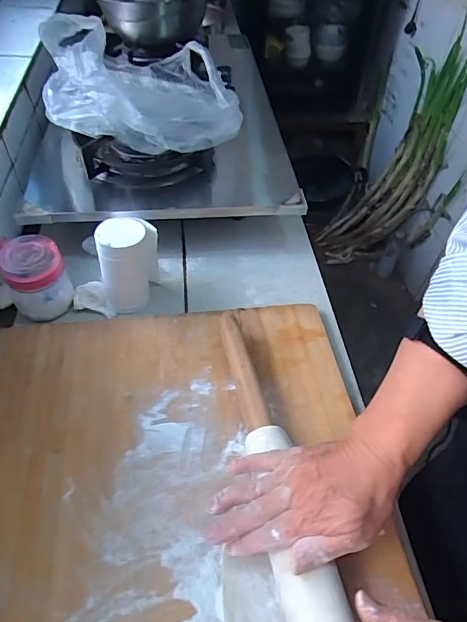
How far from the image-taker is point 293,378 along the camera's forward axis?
563 mm

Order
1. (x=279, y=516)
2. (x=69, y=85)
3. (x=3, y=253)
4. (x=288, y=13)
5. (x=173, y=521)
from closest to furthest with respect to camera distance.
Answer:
(x=279, y=516) < (x=173, y=521) < (x=3, y=253) < (x=69, y=85) < (x=288, y=13)

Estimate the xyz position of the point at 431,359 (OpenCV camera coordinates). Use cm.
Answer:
(17.3, 4.3, 38.7)

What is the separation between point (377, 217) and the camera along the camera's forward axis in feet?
5.800

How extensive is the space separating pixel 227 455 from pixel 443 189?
137.4 centimetres

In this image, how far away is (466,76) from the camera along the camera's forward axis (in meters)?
1.359

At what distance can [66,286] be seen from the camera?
0.611 meters

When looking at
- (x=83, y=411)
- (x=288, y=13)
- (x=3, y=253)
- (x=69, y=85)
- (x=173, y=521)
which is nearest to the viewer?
(x=173, y=521)

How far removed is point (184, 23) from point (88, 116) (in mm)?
424

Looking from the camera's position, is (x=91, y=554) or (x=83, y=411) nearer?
(x=91, y=554)

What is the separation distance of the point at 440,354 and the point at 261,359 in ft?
0.788

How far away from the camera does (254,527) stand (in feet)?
1.296

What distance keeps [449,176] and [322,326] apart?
1135 mm

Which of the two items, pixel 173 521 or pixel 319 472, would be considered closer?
pixel 319 472

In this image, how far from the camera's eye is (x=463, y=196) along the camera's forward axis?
1.420 m

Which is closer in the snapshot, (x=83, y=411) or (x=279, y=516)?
(x=279, y=516)

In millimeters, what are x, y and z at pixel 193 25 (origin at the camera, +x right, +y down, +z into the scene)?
(-87, -615, 949)

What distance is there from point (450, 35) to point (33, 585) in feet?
5.746

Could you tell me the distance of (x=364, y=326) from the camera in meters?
1.680

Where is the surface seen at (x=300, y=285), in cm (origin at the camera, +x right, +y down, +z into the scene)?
(10.5, -4.0, 69.4)

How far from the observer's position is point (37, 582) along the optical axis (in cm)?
40.1

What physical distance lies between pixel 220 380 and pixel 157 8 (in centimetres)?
75.2

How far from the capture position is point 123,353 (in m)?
0.575
